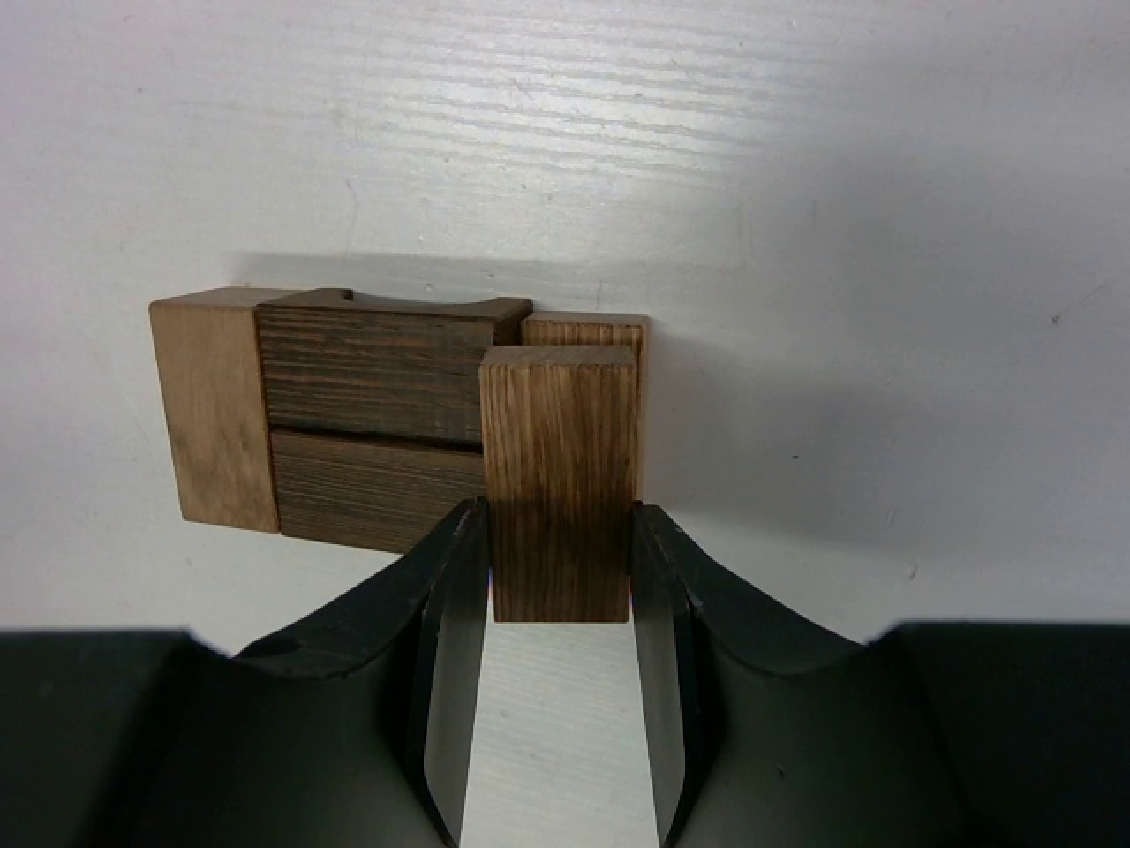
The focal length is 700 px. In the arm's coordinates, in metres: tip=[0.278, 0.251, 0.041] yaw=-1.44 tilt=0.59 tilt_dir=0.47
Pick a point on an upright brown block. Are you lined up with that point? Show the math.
Upright brown block: pixel (562, 461)
Where the gripper would land: (558, 518)
Gap right in the image ≈ 0.002 m
Gap up in the image ≈ 0.015 m
Image right, in the arm's axes = (cos(yaw), sin(yaw)) = (cos(-1.44), sin(-1.44)) = (0.130, -0.991)
Image up, in the arm's axes = (-sin(yaw), cos(yaw)) = (0.991, 0.130)
Move = gap right × image right + gap up × image up = 0.002 × (0.130, -0.991) + 0.015 × (0.991, 0.130) = (0.015, 0.000) m
Goal = tip + move = (0.278, 0.251) + (0.015, 0.000) = (0.293, 0.251) m
Distance to move = √(0.015² + 0.000²) = 0.015 m
Lined up (within 0.02 m)? 0.015 < 0.02, so yes
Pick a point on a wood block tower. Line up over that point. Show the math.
Wood block tower: pixel (362, 424)
Where the gripper would land: (558, 518)
Gap right in the image ≈ -0.049 m
Gap up in the image ≈ 0.016 m
Image right, in the arm's axes = (cos(yaw), sin(yaw)) = (cos(-1.44), sin(-1.44)) = (0.130, -0.991)
Image up, in the arm's axes = (-sin(yaw), cos(yaw)) = (0.991, 0.130)
Move = gap right × image right + gap up × image up = -0.049 × (0.130, -0.991) + 0.016 × (0.991, 0.130) = (0.009, 0.051) m
Goal = tip + move = (0.278, 0.251) + (0.009, 0.051) = (0.287, 0.302) m
Distance to move = √(0.009² + 0.051²) = 0.052 m
Lined up before moving (within 0.02 m)? 0.052 ≥ 0.02, so no
